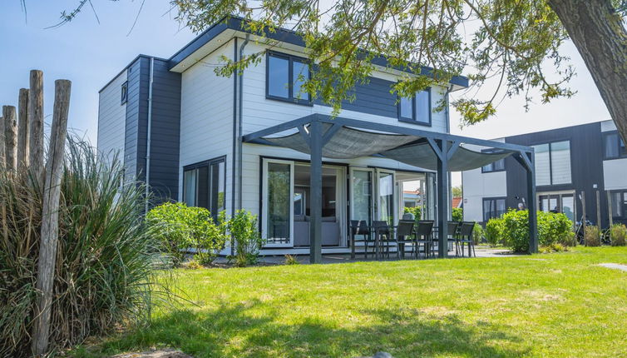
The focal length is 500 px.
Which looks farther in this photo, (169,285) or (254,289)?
(254,289)

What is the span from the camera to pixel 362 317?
4047 mm

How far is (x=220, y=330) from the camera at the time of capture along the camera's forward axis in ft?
11.6

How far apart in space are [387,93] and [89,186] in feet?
32.7

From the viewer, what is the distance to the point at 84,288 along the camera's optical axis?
121 inches

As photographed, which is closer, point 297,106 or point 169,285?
point 169,285

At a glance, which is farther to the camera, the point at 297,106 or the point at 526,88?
the point at 297,106

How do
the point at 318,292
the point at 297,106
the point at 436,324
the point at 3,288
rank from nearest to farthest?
the point at 3,288, the point at 436,324, the point at 318,292, the point at 297,106

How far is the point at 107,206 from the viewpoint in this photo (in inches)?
126

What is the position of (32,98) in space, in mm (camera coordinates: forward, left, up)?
(3027, 1697, 485)

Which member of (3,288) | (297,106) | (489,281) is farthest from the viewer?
(297,106)

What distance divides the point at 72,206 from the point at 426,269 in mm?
5073

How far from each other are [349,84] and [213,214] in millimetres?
5014

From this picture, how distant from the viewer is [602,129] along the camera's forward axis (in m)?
19.4

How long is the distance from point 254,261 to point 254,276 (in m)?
2.04

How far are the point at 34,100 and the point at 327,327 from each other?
247 cm

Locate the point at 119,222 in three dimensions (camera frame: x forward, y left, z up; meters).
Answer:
(3.25, 1.26, -0.28)

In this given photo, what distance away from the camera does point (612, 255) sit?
1005cm

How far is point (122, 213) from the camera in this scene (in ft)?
10.8

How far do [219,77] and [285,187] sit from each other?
267 cm

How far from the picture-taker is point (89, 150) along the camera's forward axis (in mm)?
3291

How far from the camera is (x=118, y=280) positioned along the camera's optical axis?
3158 mm

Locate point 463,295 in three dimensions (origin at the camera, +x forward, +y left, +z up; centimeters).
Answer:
(507, -152, -117)
